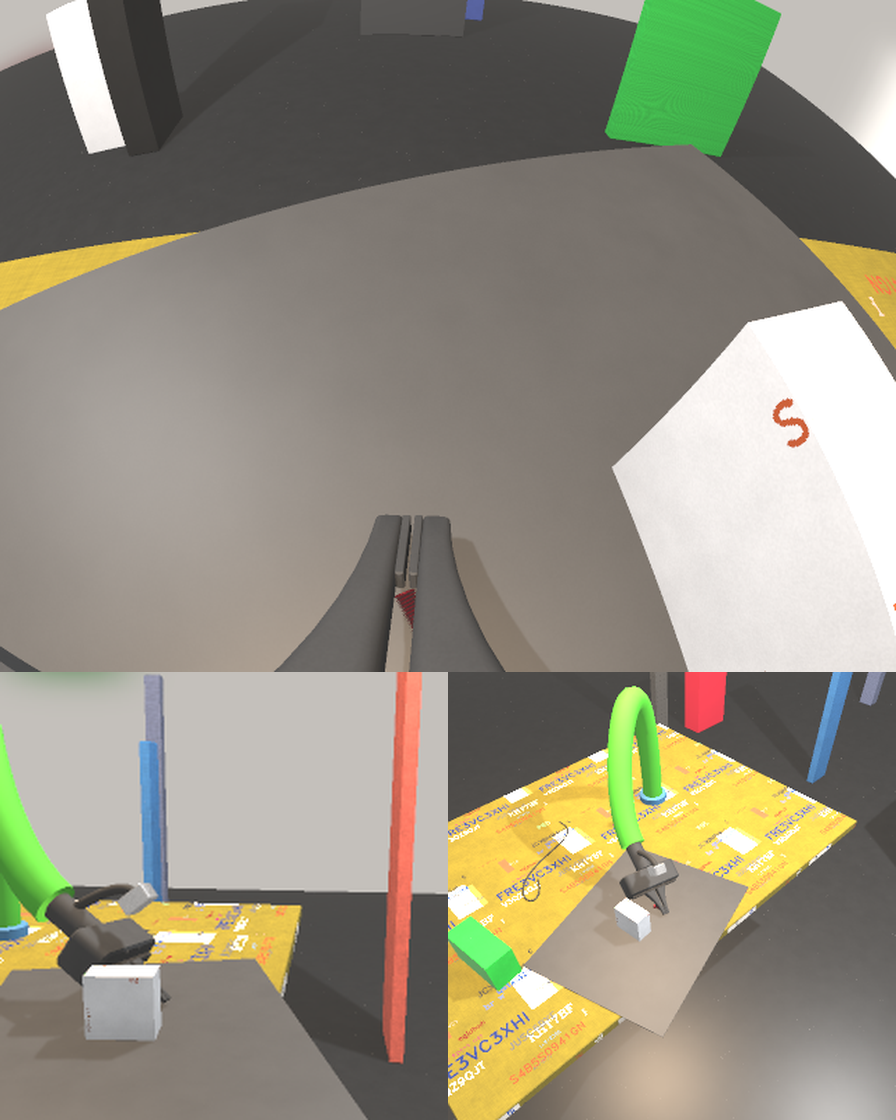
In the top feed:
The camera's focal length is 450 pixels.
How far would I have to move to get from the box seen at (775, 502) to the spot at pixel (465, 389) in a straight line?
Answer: 9.8 centimetres
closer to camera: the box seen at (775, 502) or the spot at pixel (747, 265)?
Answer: the box seen at (775, 502)
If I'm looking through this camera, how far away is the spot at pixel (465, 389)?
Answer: 14.6 centimetres
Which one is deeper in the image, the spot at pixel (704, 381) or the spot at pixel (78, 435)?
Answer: the spot at pixel (78, 435)
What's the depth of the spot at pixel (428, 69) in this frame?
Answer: 189.4 centimetres
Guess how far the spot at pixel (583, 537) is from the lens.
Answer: 11.9 centimetres
